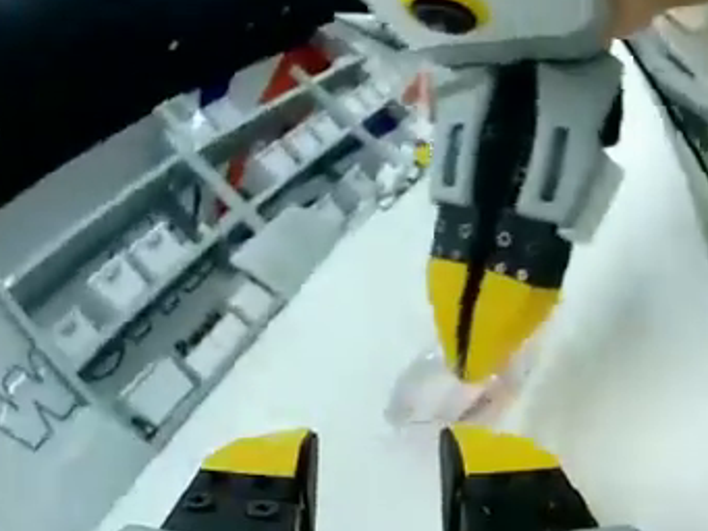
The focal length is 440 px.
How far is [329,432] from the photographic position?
328 mm

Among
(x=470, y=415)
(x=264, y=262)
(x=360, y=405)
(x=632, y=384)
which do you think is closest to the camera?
(x=632, y=384)

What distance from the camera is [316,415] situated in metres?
0.38

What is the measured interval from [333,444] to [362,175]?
12.281 ft

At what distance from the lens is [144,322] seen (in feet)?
9.03

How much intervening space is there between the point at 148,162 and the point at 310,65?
253.9 cm

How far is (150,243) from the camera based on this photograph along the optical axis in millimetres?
2392

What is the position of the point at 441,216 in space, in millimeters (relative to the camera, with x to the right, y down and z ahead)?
(34, -19, 171)

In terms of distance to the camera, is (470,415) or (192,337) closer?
(470,415)

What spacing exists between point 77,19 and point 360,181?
2709 mm

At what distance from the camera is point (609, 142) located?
0.13 metres

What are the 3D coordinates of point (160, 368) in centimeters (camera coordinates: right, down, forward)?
(-115.4, 62.3, 240.0)

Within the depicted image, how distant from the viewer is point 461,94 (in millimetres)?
165

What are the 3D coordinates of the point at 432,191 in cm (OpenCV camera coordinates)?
(3.2, -3.0, 17.5)

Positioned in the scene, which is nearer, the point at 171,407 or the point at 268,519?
the point at 268,519

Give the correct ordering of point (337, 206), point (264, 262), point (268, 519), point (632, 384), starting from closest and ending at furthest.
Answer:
1. point (268, 519)
2. point (632, 384)
3. point (264, 262)
4. point (337, 206)

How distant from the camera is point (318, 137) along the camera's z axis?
11.858 ft

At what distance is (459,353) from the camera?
6.47 inches

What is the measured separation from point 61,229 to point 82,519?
235.0 cm

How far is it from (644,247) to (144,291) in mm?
2428

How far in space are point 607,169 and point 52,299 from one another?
122.13 inches

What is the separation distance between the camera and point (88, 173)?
117.05 inches

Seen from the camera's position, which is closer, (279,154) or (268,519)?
(268,519)
